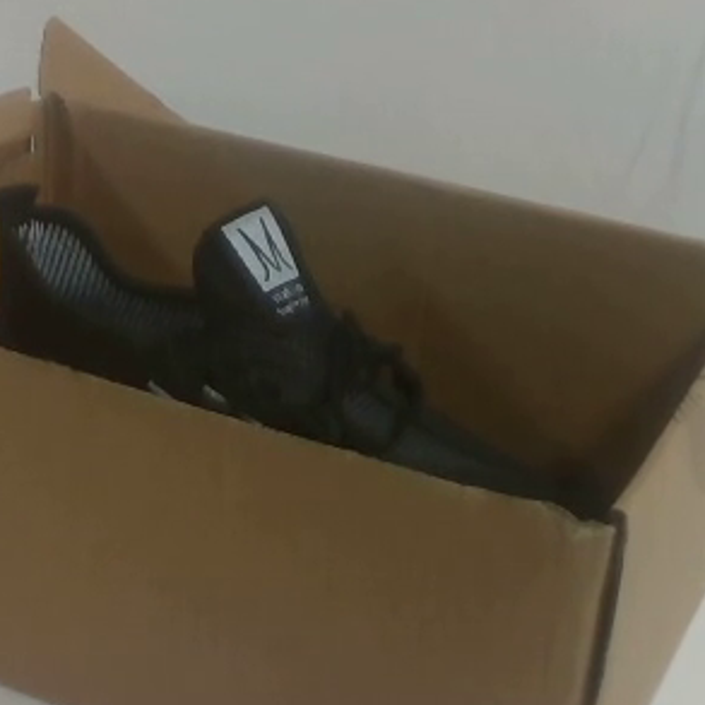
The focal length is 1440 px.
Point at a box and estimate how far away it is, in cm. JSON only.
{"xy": [422, 655], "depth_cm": 37.4}
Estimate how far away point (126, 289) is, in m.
0.531
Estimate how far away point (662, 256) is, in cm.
51.3
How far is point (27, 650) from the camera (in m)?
0.448
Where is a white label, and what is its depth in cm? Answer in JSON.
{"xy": [256, 237], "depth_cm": 50.5}
